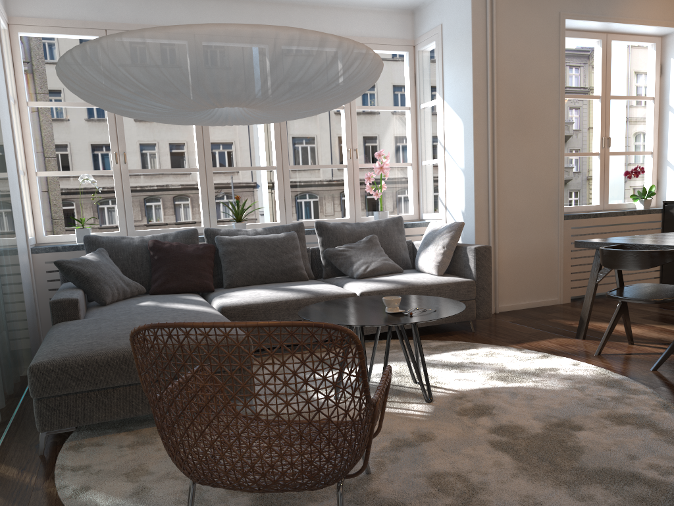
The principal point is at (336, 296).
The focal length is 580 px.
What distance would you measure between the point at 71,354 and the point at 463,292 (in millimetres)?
2759

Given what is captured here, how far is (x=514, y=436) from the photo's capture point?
2431 mm

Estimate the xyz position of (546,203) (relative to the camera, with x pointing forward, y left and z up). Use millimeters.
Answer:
(5197, -1872, 834)

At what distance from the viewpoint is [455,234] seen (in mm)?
4461

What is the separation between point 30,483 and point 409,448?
148cm

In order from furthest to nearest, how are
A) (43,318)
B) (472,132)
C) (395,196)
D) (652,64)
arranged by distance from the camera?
1. (395,196)
2. (652,64)
3. (472,132)
4. (43,318)

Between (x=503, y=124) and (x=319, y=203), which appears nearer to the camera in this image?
(x=503, y=124)

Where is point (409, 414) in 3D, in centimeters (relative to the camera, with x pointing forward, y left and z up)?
(274, -34, -55)

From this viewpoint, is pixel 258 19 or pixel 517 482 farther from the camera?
pixel 258 19

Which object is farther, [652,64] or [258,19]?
[652,64]

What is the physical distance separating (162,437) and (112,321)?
1621mm

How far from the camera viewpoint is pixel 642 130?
4568 centimetres

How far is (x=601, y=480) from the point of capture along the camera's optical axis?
2021 millimetres

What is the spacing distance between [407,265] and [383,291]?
39.0 inches

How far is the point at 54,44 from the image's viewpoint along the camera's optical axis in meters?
54.4

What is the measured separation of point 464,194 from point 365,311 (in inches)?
101

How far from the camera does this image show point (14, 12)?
438cm

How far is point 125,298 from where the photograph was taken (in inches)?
157

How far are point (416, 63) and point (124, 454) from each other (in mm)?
4565

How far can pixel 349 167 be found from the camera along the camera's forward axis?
18.0 feet

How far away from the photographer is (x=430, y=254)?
14.9 feet

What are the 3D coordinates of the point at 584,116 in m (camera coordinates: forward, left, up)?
(54.80, -23.33, 16.98)

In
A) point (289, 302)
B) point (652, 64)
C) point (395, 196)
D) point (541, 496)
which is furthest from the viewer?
point (395, 196)
